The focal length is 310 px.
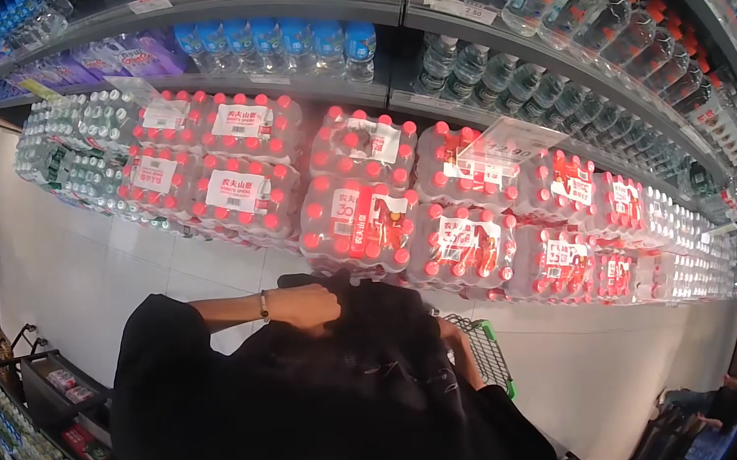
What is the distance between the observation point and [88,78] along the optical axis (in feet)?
1.779

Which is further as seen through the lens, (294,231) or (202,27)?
(294,231)

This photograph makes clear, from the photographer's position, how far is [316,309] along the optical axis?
46.0cm

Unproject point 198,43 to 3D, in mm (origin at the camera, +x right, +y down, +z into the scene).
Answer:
(-360, -409, 494)

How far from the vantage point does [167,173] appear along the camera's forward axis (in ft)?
2.045

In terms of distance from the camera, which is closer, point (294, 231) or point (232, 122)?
point (232, 122)

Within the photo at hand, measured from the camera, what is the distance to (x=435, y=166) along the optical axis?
651 mm

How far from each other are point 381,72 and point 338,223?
0.380 metres

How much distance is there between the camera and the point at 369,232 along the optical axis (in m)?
0.594

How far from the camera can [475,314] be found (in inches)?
62.19

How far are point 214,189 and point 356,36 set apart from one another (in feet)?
1.504

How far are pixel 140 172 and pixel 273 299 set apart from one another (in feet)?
1.781

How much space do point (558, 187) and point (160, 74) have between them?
1079 millimetres

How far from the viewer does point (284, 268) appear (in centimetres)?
159.3

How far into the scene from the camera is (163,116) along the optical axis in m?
0.634

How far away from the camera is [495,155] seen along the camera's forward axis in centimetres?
64.6

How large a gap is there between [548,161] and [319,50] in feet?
1.995

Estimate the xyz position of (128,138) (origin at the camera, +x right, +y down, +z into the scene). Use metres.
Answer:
(-0.695, -0.264, 0.656)

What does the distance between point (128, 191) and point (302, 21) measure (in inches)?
23.86

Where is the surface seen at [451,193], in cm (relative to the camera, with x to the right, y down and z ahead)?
(18.6, -7.8, 66.3)

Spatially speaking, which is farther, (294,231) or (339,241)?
(294,231)
